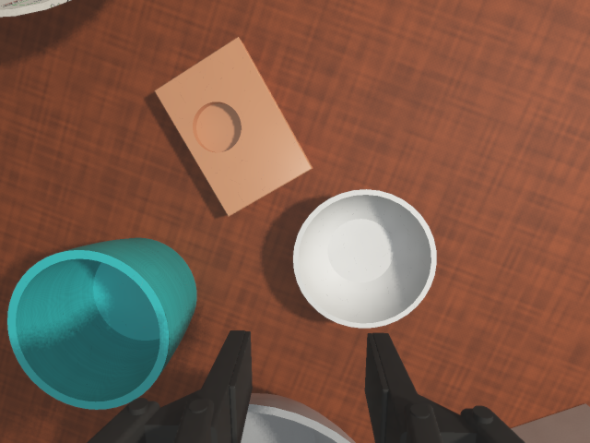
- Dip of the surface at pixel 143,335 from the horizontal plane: 2 deg
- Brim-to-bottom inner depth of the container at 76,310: 6.3 cm
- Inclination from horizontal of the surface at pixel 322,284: 54 deg
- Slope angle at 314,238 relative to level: 53 deg
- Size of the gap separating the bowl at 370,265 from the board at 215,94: 2.3 cm
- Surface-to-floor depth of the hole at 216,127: 0.7 cm
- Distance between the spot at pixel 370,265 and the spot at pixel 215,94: 14.2 cm
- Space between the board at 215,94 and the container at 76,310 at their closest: 4.4 cm
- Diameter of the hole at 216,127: 3.0 cm
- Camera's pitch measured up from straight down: 10 deg
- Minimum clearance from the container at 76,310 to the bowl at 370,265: 6.8 cm
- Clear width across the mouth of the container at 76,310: 7.9 cm
